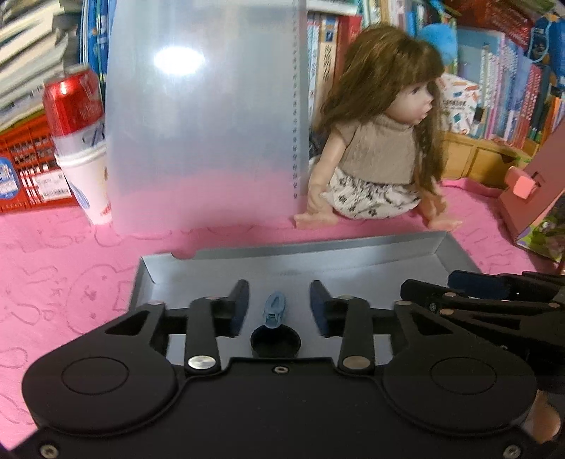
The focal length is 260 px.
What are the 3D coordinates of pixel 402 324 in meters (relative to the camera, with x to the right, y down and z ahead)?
(0.040, 0.033, 0.075)

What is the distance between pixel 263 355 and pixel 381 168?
0.779ft

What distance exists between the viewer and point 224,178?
10.68 inches

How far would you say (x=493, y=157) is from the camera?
1.230 ft

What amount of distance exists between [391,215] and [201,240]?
21.9 centimetres

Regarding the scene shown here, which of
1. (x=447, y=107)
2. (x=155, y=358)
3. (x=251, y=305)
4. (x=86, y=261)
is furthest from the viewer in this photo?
(x=447, y=107)

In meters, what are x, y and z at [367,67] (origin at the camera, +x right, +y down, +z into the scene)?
(0.083, -0.148, 0.211)

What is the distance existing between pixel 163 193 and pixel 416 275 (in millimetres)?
269

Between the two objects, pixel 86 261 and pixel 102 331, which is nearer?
pixel 102 331

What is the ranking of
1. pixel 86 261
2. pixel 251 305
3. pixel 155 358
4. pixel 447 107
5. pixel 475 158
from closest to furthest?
1. pixel 155 358
2. pixel 251 305
3. pixel 86 261
4. pixel 447 107
5. pixel 475 158

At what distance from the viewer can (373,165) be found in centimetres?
29.0

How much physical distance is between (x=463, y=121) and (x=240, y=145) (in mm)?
371

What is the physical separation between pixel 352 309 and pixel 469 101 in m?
0.438

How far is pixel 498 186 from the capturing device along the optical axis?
0.404 metres

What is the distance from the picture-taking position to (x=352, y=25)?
0.251 m

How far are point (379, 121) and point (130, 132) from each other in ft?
0.865

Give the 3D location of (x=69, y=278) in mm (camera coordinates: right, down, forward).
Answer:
(-212, 56, 197)

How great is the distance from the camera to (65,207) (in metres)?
0.282

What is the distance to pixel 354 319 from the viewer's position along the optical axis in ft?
0.269

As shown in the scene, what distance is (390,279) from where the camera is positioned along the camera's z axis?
22.6cm

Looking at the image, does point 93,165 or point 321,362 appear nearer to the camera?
point 321,362

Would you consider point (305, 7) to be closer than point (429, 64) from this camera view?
No

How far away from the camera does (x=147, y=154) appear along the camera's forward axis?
0.790ft
